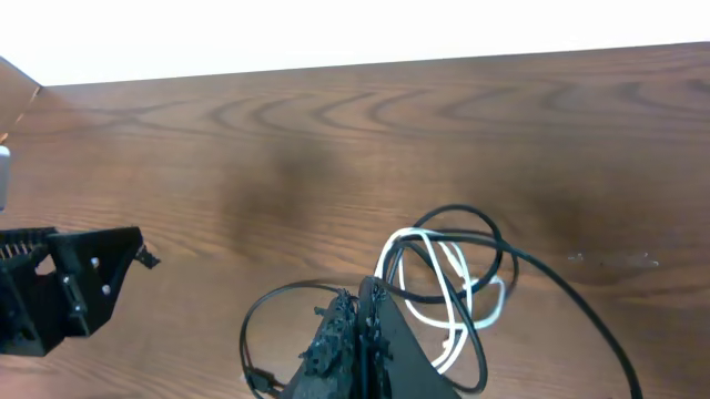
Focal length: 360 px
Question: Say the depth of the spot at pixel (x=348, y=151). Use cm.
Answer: About 52.8 centimeters

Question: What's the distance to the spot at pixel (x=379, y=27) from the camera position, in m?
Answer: About 0.530 meters

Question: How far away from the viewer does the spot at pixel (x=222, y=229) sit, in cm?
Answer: About 52.0 centimeters

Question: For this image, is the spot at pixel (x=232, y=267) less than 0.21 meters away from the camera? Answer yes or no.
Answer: No

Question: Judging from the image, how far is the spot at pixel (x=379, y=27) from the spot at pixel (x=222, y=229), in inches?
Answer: About 14.8 inches

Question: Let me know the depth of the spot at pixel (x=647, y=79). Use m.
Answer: About 0.462 meters

